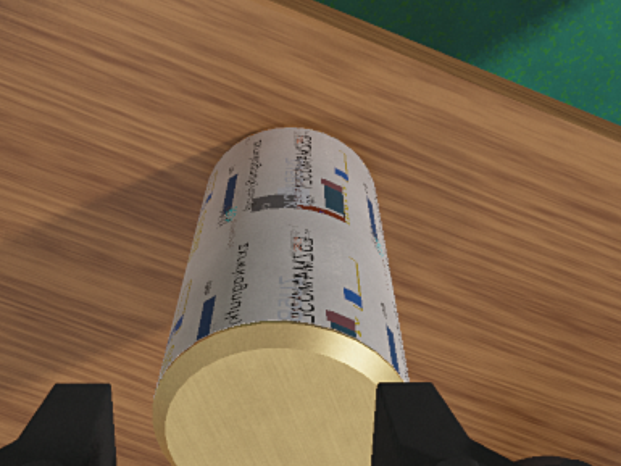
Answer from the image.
Between pixel (255, 165) and pixel (441, 26), the more distant from the lens is pixel (441, 26).
Between pixel (375, 113) and the can near (281, 331), the one lying at greater depth is pixel (375, 113).
Taking depth into account, the can near (281, 331) and pixel (368, 360) are 2 cm apart.
The z-distance from the camera to pixel (265, 437) is 18 cm.
Out of pixel (336, 73) and pixel (368, 360), the one further from the camera is pixel (336, 73).
